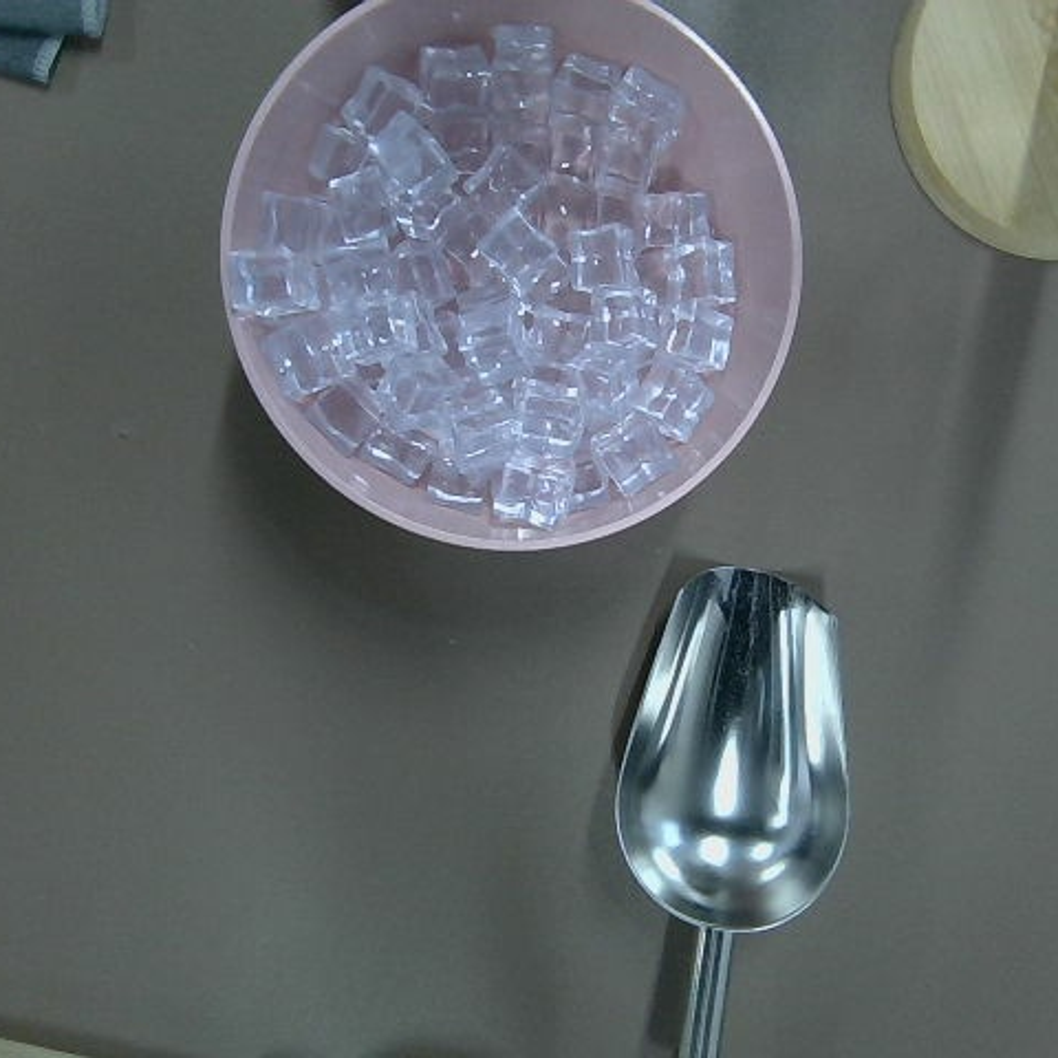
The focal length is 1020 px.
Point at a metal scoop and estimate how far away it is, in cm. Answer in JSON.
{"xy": [732, 781], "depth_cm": 43.0}
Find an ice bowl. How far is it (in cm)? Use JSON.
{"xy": [728, 155], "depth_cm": 37.4}
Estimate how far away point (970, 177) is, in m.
0.444
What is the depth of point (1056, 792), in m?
0.468
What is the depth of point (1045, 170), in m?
0.445
